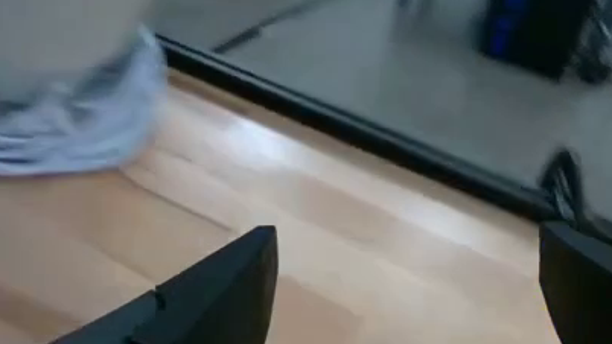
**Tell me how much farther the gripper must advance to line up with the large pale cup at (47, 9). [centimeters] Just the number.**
16.9

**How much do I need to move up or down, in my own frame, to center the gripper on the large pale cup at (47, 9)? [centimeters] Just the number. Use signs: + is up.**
+4.2

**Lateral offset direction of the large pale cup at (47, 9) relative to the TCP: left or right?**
left

